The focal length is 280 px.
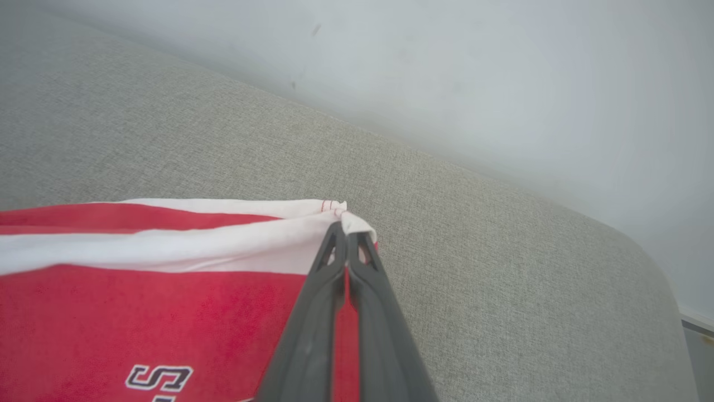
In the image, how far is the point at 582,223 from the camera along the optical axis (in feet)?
0.890

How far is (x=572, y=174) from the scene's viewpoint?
36.7 cm

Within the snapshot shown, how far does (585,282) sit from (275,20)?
1.402ft

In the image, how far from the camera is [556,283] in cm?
22.3

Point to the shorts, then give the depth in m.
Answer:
[167,301], 0.142 m

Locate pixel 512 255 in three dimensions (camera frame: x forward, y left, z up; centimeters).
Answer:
(22.6, -13.0, -2.8)

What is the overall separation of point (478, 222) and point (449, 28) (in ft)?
0.664

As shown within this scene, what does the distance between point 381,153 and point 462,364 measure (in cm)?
18.0

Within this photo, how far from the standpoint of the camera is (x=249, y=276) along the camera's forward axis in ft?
0.508

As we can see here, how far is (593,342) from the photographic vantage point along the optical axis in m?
0.206

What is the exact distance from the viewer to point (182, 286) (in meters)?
0.147

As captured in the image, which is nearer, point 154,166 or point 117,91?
point 154,166

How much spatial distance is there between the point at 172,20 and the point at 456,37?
0.369 metres

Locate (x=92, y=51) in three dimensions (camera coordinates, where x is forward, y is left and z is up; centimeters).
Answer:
(24.0, 25.0, 16.1)

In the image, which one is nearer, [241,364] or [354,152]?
[241,364]

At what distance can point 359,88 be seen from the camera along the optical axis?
14.14 inches

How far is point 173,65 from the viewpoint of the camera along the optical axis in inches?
9.98

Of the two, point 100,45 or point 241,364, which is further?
point 100,45
